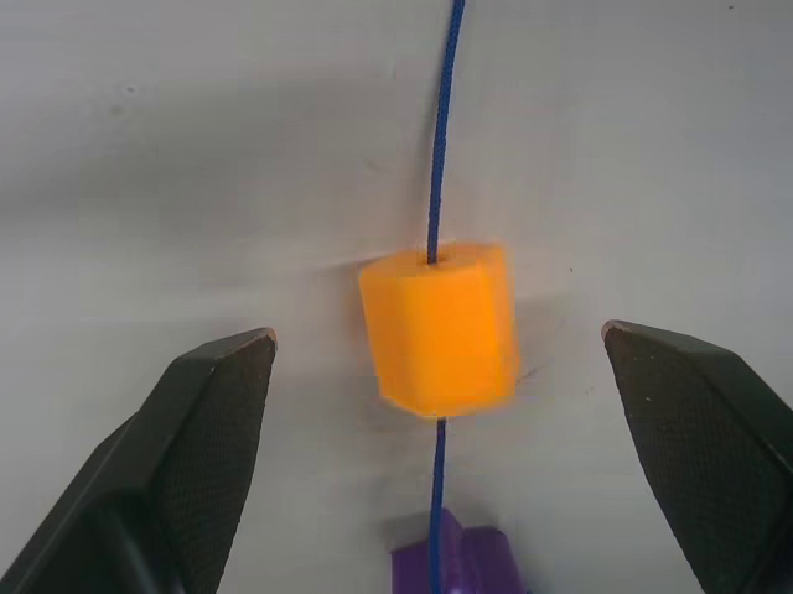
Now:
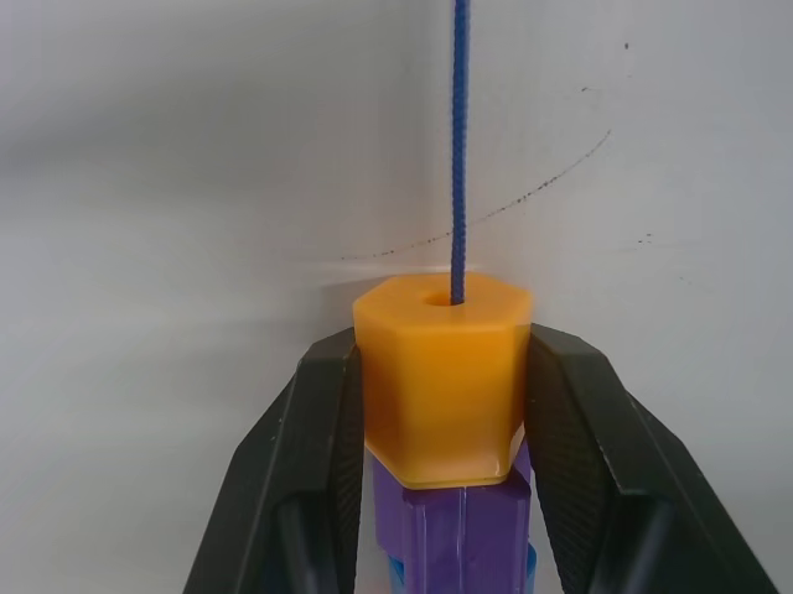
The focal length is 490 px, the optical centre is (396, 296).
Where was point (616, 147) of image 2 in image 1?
[584, 337]
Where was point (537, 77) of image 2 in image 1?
[526, 293]
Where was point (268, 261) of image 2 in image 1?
[321, 424]
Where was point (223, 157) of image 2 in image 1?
[291, 351]
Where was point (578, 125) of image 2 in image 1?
[556, 323]
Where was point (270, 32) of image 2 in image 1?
[333, 267]
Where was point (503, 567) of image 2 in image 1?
out of view
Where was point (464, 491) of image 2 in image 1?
out of view
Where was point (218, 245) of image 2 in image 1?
[282, 414]
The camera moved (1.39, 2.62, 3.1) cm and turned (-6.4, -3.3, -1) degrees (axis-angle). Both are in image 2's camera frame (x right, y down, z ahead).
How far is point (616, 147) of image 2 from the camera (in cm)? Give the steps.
In image 1: (584, 337)
Lens distortion: small
Corrected for the turn = (584, 337) rotated by (6.4, 3.3, 1) degrees = (616, 286)
Disparity in y = 286 - 147 = 139 px
Pixels from centre = 286 - 296 = -10 px
Depth = (focal length × move down - pixels from centre × move ahead) / disparity = (490 × 2.62 - (-10) × 3.1) / 139 = (1283.8 - (-31)) / 139 = 1314.8 / 139 = 9.5 cm
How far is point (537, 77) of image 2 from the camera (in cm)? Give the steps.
In image 1: (526, 293)
Lens distortion: small
Corrected for the turn = (526, 293) rotated by (6.4, 3.3, 1) degrees = (558, 240)
Disparity in y = 240 - 77 = 163 px
Pixels from centre = 240 - 296 = -56 px
Depth = (focal length × move down - pixels from centre × move ahead) / disparity = (490 × 2.62 - (-56) × 3.1) / 163 = (1283.8 - (-173.6)) / 163 = 1457.4 / 163 = 8.9 cm
